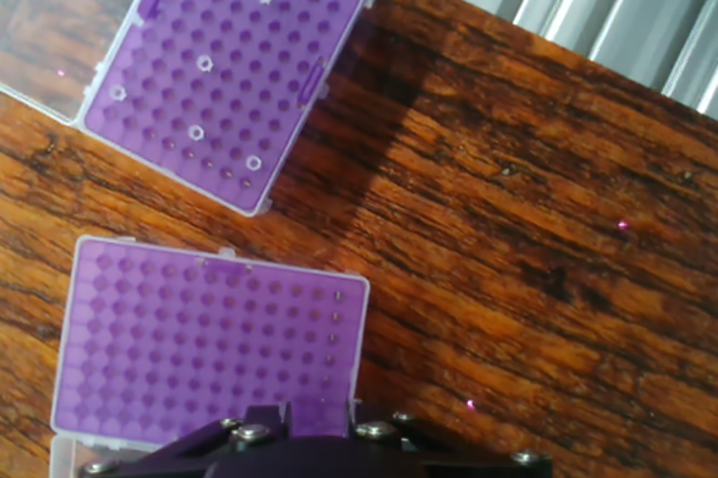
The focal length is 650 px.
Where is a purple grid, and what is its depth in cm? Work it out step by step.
Location: (205, 335)
Edges: (66, 332), (354, 375)
Span in the image = √((354 − 66)² + (375 − 332)²) = 291 px
Physical span ≈ 12.3 cm
Depth = focal length × physical span ÷ span in the image = 650 × 12.3 ÷ 291 = 27.5 cm
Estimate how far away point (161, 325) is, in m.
0.28
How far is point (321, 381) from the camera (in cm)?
28.0
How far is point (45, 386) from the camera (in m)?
0.32
